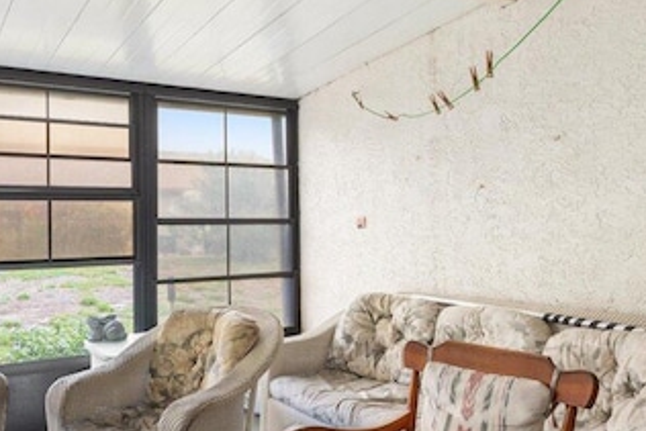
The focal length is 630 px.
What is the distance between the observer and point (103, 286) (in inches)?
157

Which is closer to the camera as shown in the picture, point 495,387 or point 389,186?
point 495,387

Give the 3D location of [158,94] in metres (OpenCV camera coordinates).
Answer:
(-1.12, -0.82, 4.18)

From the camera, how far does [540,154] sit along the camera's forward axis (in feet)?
9.84

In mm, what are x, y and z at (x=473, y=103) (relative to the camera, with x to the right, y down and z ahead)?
(760, -576, 3315)

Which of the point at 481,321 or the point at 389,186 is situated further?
the point at 389,186

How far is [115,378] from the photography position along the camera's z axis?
2702 mm

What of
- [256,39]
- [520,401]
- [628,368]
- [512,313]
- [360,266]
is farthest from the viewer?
[360,266]

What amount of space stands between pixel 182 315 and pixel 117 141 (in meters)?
1.62

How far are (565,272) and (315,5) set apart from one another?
1.68m

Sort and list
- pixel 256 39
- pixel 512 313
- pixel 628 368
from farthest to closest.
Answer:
pixel 256 39 → pixel 512 313 → pixel 628 368

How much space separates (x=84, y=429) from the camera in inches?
98.5

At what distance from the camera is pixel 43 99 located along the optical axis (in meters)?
3.82

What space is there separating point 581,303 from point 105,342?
8.56 ft

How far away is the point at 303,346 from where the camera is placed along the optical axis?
3.40 metres

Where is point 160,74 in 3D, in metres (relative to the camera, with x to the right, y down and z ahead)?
(-1.04, -0.90, 3.94)

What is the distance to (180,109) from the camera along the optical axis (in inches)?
171

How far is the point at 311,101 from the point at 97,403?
2.68m

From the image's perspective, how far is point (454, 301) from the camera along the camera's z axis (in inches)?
132

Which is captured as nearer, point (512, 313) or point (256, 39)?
point (512, 313)

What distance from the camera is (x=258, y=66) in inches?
152

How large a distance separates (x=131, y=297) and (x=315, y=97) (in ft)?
6.22

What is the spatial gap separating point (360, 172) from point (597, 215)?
163 cm
